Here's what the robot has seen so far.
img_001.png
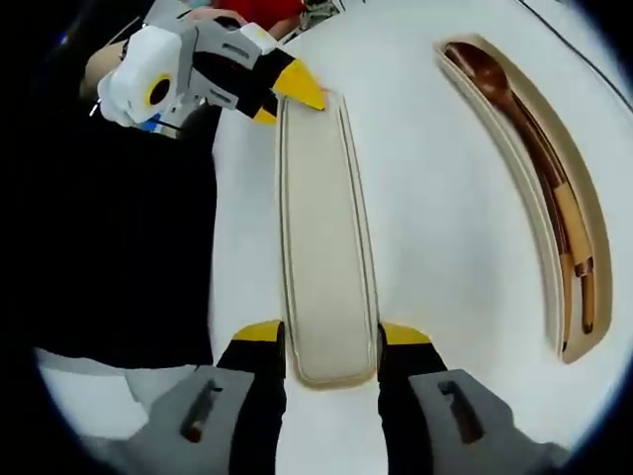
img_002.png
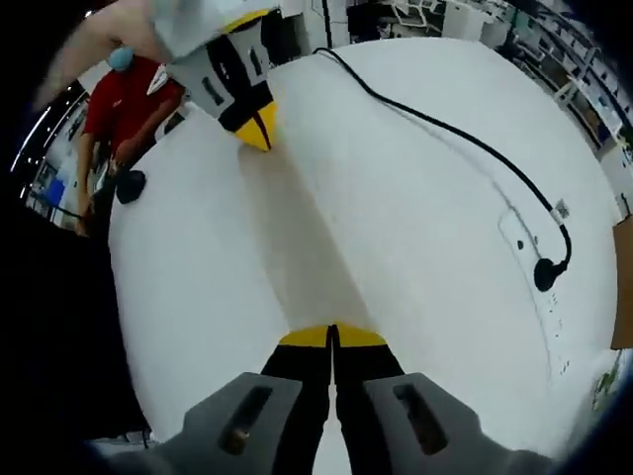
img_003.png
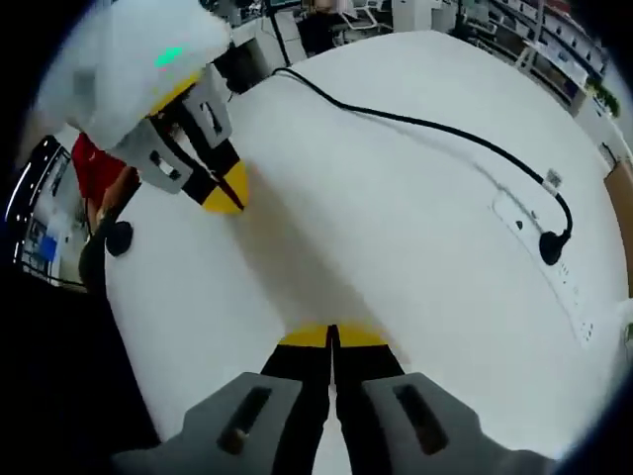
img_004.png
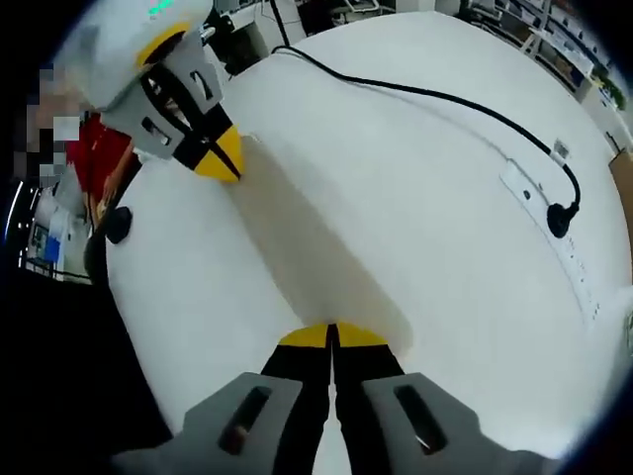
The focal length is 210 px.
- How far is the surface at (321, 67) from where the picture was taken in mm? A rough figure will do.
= 239
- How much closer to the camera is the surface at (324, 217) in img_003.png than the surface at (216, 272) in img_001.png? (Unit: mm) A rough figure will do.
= 37
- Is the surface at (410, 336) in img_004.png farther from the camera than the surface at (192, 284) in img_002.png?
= no
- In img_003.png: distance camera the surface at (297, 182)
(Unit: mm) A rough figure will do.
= 219
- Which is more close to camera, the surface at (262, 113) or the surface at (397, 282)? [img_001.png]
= surface at (397, 282)
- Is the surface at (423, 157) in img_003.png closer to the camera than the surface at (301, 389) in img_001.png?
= no
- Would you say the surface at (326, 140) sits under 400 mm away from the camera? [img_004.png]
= yes
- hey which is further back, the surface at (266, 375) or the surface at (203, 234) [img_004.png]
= surface at (203, 234)
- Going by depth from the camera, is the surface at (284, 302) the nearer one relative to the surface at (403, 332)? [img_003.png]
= no
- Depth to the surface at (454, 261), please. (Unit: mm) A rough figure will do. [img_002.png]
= 164
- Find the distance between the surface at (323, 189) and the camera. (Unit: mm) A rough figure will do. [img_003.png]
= 209
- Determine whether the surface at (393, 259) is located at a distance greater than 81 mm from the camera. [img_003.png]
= yes
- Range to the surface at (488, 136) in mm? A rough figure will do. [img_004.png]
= 164
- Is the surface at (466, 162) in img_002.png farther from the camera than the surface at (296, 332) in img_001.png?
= yes
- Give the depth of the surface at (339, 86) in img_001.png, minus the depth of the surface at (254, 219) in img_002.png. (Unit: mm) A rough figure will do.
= -40
